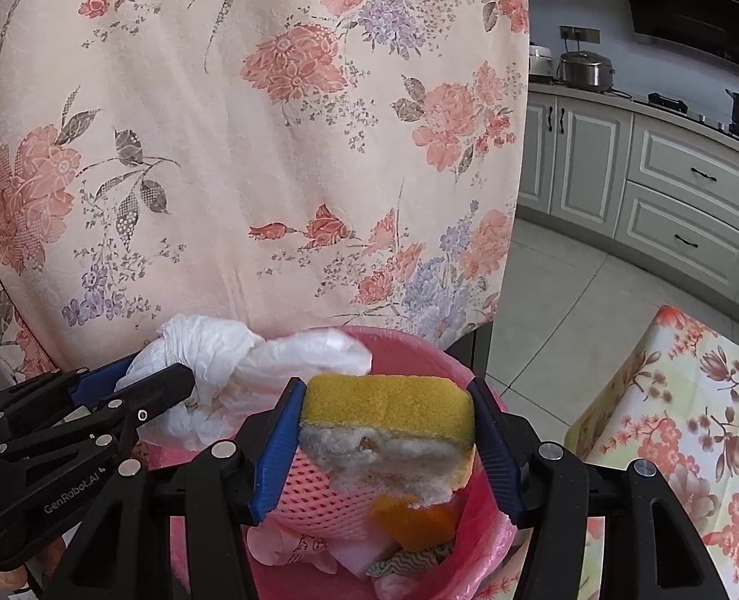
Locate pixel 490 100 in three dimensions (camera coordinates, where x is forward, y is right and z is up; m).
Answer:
(0.373, 0.160, 0.268)

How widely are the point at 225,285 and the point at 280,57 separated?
199mm

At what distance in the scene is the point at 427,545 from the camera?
0.228 metres

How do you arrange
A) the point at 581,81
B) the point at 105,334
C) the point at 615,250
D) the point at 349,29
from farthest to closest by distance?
the point at 615,250 → the point at 581,81 → the point at 349,29 → the point at 105,334

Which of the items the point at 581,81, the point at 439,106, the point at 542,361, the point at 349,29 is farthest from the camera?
the point at 581,81

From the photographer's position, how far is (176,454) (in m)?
0.195

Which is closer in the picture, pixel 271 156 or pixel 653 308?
pixel 271 156

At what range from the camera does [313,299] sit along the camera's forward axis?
0.345 meters

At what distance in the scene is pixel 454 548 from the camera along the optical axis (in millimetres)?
201

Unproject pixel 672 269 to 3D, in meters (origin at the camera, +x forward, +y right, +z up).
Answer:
(1.080, 1.402, 0.149)

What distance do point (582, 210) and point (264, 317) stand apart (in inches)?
63.86

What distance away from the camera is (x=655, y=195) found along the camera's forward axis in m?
1.006

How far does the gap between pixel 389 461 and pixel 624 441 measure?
0.806 ft

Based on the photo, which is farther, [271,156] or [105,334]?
[271,156]

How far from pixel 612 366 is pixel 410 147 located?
1048 millimetres

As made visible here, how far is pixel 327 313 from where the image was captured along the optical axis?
1.186 ft

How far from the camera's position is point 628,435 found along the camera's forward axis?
0.208 m

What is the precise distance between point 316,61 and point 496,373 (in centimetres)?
100.1

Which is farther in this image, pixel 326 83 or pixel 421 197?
pixel 421 197

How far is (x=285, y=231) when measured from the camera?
29.4 cm

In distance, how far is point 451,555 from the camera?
0.195m

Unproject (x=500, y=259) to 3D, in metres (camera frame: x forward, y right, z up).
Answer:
(0.549, 0.227, 0.070)

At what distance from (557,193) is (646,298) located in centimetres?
68.5
